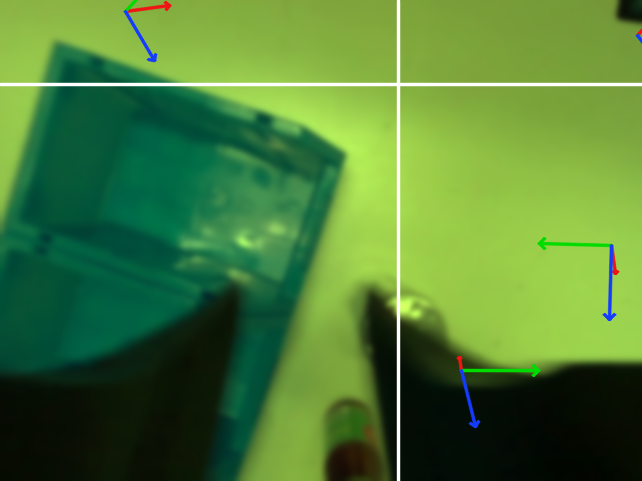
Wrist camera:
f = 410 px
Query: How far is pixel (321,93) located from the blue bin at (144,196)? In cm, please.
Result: 21.0 cm
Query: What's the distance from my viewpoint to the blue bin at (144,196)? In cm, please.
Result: 41.6 cm
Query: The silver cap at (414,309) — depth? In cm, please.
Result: 27.0 cm
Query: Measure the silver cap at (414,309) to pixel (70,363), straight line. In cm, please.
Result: 36.6 cm
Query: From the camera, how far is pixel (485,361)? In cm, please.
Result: 42.2 cm
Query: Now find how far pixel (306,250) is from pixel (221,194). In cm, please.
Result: 11.6 cm
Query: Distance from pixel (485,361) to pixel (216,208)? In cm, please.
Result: 32.2 cm
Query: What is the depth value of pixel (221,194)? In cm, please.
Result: 41.5 cm
